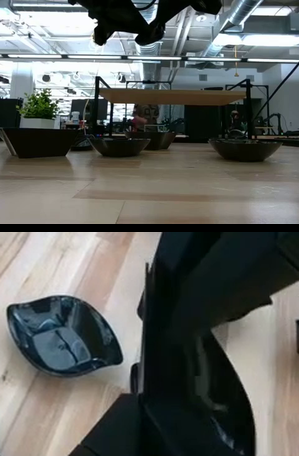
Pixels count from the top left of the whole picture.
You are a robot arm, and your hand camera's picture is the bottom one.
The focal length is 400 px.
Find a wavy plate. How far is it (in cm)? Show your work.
Location: (63, 335)
Endpoints: (16, 346), (108, 327)
Apparent span = √((108 - 16)² + (346 - 327)²) = 94 px
Actual span ≈ 8.4 cm
Depth = focal length × actual span / apparent span = 400 × 8.4 / 94 = 35.7 cm
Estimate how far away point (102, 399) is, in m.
0.349
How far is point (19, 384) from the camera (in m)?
0.343
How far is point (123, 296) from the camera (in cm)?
43.3
